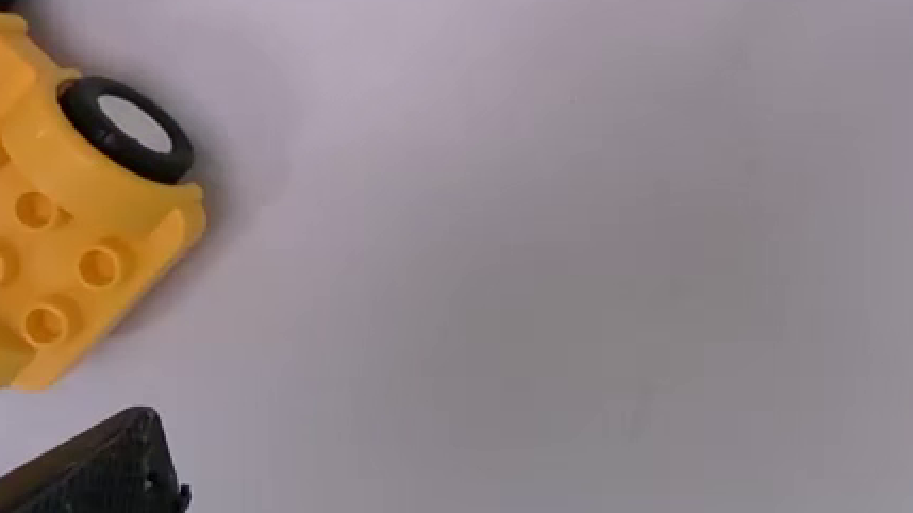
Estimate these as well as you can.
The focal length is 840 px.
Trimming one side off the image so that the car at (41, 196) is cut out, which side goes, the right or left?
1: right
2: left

2

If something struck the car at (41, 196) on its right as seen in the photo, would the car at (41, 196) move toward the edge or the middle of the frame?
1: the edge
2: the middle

1

